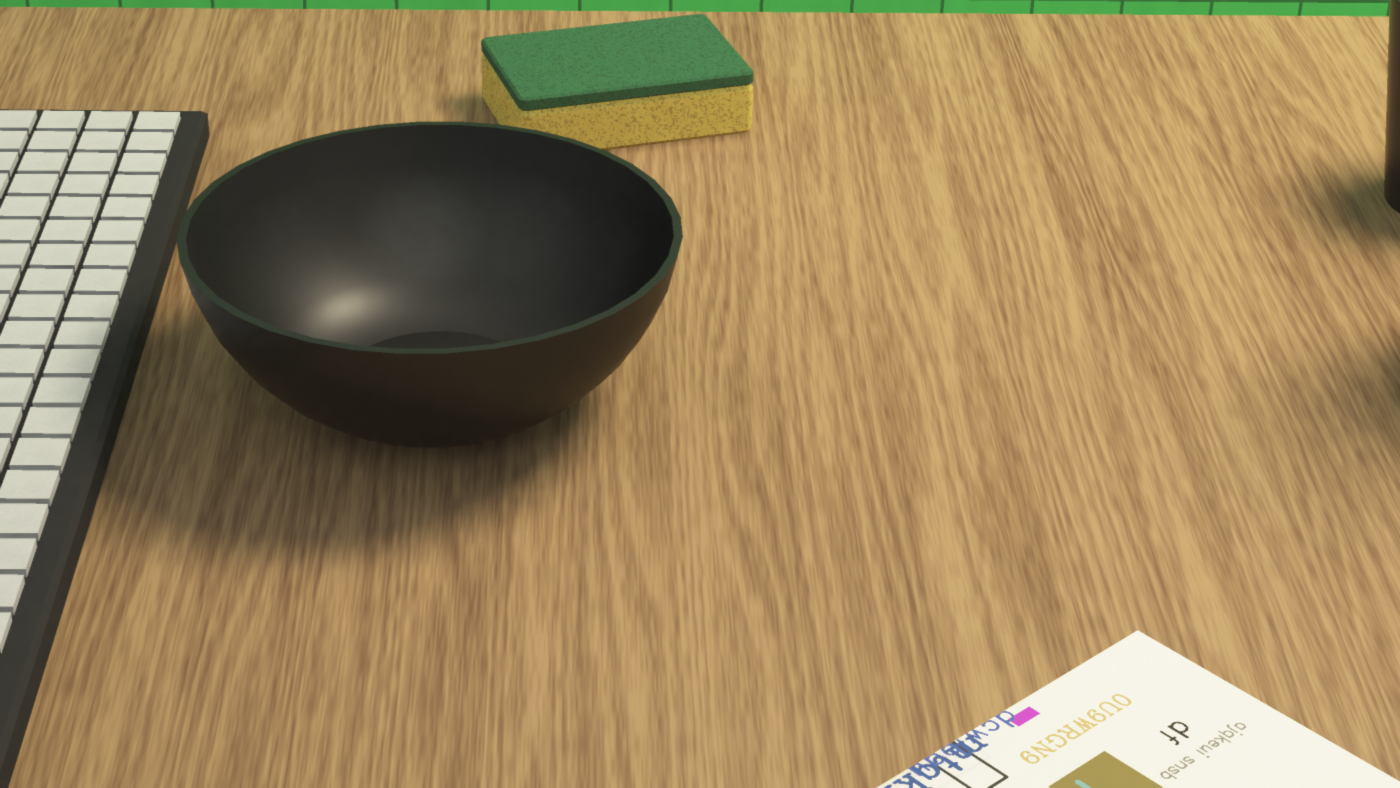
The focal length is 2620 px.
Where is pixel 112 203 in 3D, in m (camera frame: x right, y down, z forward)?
(-0.220, -0.071, 0.979)

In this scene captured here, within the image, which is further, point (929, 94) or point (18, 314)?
point (929, 94)

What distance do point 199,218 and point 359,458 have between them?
99 millimetres

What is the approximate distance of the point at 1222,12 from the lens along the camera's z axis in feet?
4.83

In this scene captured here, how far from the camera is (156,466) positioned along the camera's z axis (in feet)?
2.81

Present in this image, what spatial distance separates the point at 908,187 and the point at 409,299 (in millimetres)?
221

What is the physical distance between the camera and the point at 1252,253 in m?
1.00

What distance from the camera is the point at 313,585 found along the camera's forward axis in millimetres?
800

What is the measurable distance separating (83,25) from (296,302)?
0.31 metres

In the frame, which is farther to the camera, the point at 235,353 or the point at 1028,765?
the point at 235,353

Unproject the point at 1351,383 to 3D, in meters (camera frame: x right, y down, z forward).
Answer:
(0.229, -0.004, 0.920)

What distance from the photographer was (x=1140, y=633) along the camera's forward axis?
31.04 inches

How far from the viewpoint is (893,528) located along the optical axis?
83.4cm

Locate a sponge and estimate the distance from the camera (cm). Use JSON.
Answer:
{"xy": [620, 82], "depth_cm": 105.7}

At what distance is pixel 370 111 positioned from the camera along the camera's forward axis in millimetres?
1093

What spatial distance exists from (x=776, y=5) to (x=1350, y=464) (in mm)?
656

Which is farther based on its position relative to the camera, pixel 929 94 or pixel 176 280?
pixel 929 94

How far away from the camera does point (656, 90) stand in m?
1.06
